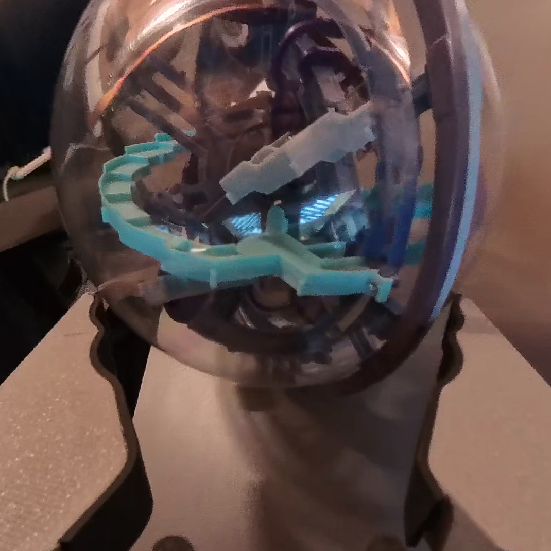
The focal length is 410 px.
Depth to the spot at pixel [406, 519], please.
Approx. 2.9 inches
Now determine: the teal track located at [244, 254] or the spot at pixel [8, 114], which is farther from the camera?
The spot at pixel [8, 114]
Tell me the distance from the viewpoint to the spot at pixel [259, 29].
Approx. 4.3 inches
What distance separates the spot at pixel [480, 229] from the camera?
Approx. 4.4 inches
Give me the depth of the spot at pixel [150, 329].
Approx. 5.0 inches
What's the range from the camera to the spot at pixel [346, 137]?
Approx. 4.0 inches
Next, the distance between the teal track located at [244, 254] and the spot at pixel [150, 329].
Approx. 1.8 inches
